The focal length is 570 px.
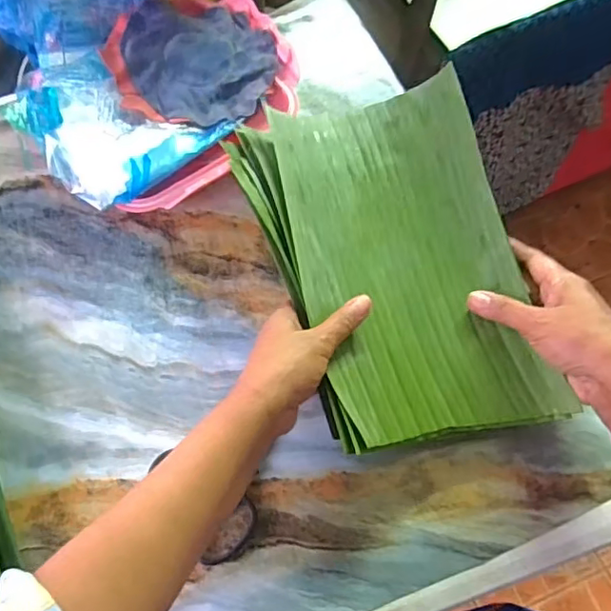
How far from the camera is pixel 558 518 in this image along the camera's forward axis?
1.451 feet

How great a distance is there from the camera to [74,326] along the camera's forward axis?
0.481 meters

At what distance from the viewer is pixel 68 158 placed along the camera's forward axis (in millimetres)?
490

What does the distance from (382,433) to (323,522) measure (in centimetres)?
8.4

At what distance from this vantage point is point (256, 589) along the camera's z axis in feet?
1.284

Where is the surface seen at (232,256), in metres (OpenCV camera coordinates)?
(-0.069, -0.043, 0.524)

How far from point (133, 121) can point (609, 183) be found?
1.575 m

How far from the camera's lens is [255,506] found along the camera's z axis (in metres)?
0.418

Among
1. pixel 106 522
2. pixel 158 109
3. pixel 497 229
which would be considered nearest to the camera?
pixel 106 522

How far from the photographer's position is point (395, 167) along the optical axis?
533 mm

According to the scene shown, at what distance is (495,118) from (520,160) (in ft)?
0.806

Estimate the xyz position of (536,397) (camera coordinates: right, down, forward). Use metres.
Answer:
(0.169, 0.072, 0.451)

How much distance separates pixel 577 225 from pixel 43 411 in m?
1.631

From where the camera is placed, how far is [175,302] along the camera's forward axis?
19.64 inches

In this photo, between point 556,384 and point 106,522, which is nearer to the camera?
point 106,522

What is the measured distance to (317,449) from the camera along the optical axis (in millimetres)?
453

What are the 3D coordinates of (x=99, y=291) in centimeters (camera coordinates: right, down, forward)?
(-18.7, -1.2, 49.7)

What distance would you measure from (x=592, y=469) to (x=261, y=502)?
0.844ft

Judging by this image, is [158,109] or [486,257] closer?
[486,257]

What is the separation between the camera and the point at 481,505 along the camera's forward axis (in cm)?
43.8

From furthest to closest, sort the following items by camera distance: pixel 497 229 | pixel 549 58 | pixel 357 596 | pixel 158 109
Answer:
pixel 549 58 > pixel 158 109 > pixel 497 229 > pixel 357 596

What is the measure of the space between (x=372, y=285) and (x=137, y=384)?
0.692 ft
